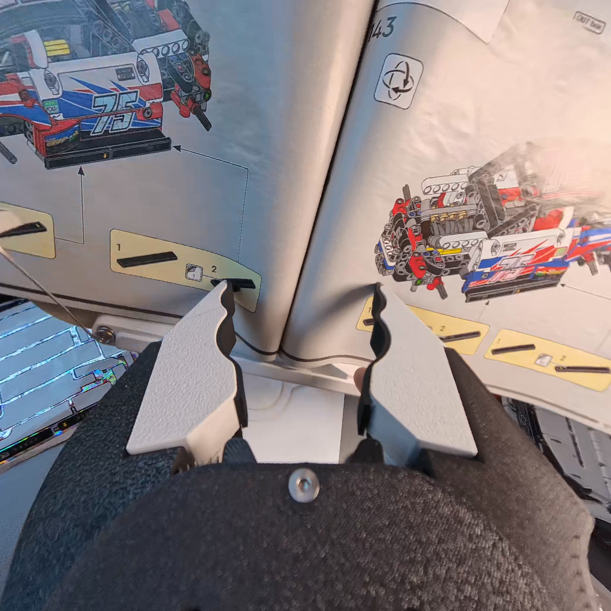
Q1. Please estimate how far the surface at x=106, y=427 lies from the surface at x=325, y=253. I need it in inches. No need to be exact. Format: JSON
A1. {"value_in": 4}

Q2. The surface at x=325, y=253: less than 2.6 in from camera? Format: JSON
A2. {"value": false}

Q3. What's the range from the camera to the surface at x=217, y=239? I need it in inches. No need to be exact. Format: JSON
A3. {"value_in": 5}

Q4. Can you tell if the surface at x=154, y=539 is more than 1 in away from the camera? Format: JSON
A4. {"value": true}

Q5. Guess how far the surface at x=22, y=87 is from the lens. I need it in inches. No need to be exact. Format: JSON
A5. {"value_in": 5}

